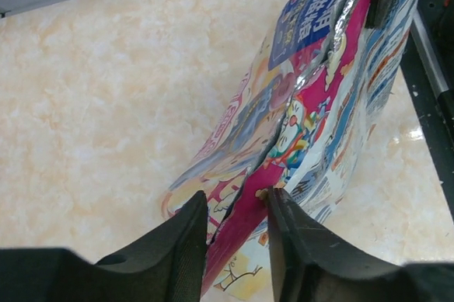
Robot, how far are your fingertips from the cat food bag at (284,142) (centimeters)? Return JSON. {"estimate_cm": 3.1}
